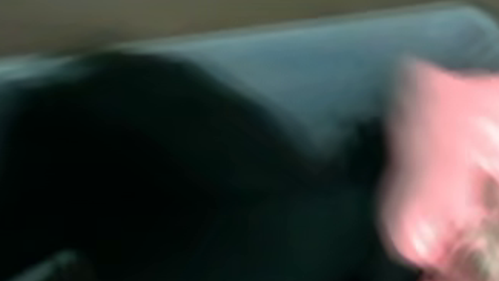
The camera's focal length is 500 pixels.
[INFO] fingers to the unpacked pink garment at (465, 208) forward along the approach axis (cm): 14.9
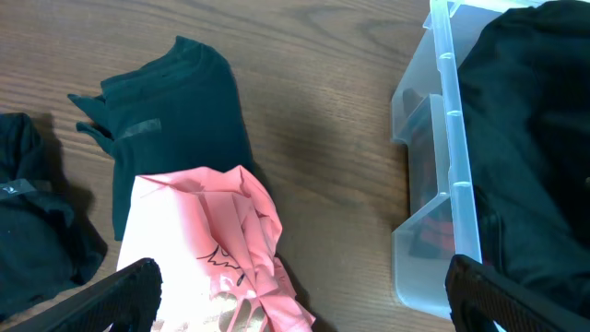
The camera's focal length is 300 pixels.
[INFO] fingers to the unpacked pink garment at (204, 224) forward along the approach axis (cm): 10.2
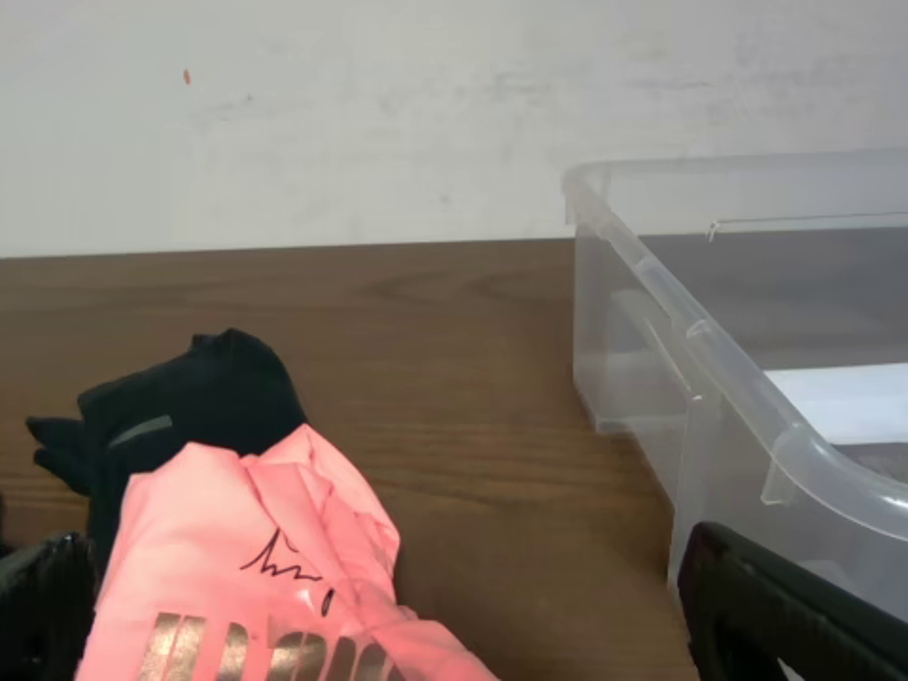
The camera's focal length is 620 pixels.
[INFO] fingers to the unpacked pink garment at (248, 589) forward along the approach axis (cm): 9.3
